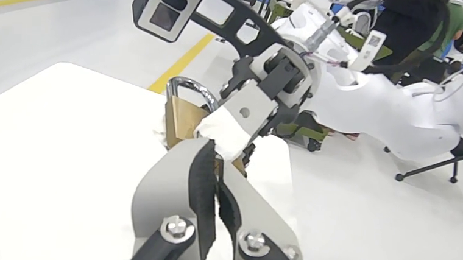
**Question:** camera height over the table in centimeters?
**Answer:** 34.4 centimeters

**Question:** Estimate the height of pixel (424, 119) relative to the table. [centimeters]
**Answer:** 23.7 centimeters

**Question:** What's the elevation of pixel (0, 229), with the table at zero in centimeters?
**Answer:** 0.0 centimeters

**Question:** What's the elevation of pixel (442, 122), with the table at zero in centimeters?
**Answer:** 24.3 centimeters

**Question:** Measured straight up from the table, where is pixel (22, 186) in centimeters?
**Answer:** 0.0 centimeters

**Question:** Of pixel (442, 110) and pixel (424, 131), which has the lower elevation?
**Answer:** pixel (424, 131)

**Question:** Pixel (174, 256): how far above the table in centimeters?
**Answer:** 27.3 centimeters

